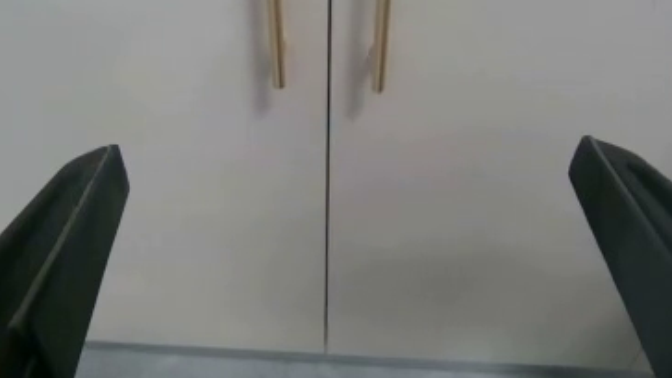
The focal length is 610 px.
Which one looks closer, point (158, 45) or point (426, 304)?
point (158, 45)

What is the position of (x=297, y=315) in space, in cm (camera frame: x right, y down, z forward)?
(-4.7, 14.8, 70.4)

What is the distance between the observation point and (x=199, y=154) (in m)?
0.535

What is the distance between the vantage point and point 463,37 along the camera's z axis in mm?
451

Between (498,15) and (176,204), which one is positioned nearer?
(498,15)

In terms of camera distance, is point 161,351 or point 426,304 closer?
point 426,304

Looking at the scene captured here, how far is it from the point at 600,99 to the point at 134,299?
531 millimetres

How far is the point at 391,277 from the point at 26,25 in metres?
0.421

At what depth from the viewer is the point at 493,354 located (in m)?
0.755

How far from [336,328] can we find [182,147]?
0.314 metres

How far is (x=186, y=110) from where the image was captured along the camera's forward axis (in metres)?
0.501

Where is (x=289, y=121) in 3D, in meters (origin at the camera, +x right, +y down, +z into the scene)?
(-0.040, -0.057, 0.507)

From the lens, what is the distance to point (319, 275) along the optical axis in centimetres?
65.0

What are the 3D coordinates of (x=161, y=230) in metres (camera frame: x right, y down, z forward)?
(-0.179, 0.042, 0.606)

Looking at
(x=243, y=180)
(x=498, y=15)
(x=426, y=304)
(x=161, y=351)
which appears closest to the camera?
(x=498, y=15)

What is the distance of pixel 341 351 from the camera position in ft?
2.481

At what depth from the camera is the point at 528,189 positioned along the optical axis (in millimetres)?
557

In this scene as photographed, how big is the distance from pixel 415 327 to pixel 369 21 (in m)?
0.403

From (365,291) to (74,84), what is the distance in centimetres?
36.8

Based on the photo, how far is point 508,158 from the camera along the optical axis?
0.531 metres

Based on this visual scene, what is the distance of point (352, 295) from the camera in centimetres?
67.5

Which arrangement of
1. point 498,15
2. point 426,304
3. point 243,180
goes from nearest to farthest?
point 498,15 → point 243,180 → point 426,304

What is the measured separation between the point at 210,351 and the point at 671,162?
2.066 feet
